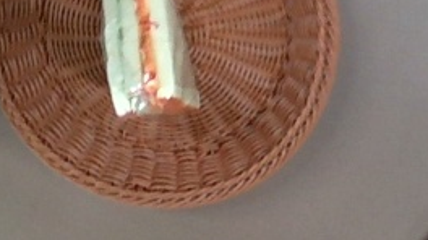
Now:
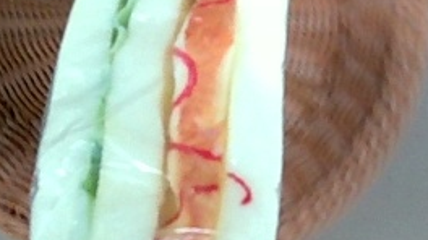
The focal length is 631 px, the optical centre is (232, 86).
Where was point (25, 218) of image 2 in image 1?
[72, 162]
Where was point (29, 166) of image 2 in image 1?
[76, 130]
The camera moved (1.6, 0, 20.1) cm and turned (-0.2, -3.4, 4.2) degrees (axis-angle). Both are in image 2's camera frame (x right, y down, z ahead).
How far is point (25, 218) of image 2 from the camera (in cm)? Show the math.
In image 1: (72, 162)
Lens distortion: small
With the camera's turn undone = (72, 162) rotated by (0.2, 3.4, -4.2) degrees = (117, 169)
Disparity in x = 117 - 25 = 92 px
Pixels from centre = 117 - 232 = -115 px
Depth = (focal length · move right - pixels from centre · move ahead) / disparity = (631 · 1.6 - (-115) · 20.1) / 92 = (1009.6 - (-2311.5)) / 92 = 3321.1 / 92 = 36.1 cm
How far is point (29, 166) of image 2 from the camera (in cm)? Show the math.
In image 1: (76, 130)
Lens distortion: small
With the camera's turn undone = (76, 130) rotated by (0.2, 3.4, -4.2) degrees = (119, 137)
Disparity in x = 119 - 29 = 90 px
Pixels from centre = 119 - 232 = -113 px
Depth = (focal length · move right - pixels from centre · move ahead) / disparity = (631 · 1.6 - (-113) · 20.1) / 90 = (1009.6 - (-2271.3)) / 90 = 3280.9 / 90 = 36.5 cm
